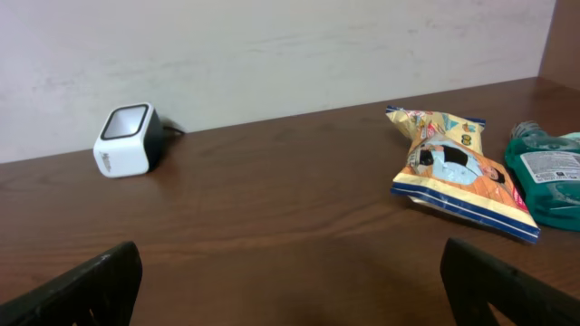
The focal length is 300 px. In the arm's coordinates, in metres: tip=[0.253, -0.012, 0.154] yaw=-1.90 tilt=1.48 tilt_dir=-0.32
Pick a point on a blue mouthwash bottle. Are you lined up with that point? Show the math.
Blue mouthwash bottle: pixel (542, 155)
Where the gripper would land, going straight down: below the picture
Gap right in the picture ~ 0.272 m
Gap up in the picture ~ 0.228 m
Picture right, in the arm's axes = (cos(yaw), sin(yaw)) = (cos(-1.90), sin(-1.90)) = (-0.323, -0.946)
Picture up, in the arm's axes = (-sin(yaw), cos(yaw)) = (0.946, -0.323)
Move = gap right * picture right + gap up * picture up = 0.272 * (-0.323, -0.946) + 0.228 * (0.946, -0.323) = (0.128, -0.331) m
New position = tip + move = (0.253, -0.012) + (0.128, -0.331) = (0.381, -0.343) m
Distance to move = sqrt(0.128**2 + (-0.331)**2) = 0.355 m
Lined up (within 0.02 m)? 0.355 >= 0.02, so no
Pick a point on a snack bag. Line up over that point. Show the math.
Snack bag: pixel (462, 129)
Where the gripper would land, going straight down: below the picture
Gap right in the picture ~ 0.214 m
Gap up in the picture ~ 0.291 m
Picture right, in the arm's axes = (cos(yaw), sin(yaw)) = (cos(-1.90), sin(-1.90)) = (-0.323, -0.946)
Picture up, in the arm's axes = (-sin(yaw), cos(yaw)) = (0.946, -0.323)
Move = gap right * picture right + gap up * picture up = 0.214 * (-0.323, -0.946) + 0.291 * (0.946, -0.323) = (0.206, -0.296) m
New position = tip + move = (0.253, -0.012) + (0.206, -0.296) = (0.459, -0.308) m
Distance to move = sqrt(0.206**2 + (-0.296)**2) = 0.361 m
Lined up to begin with (within 0.02 m)? 0.361 >= 0.02, so no
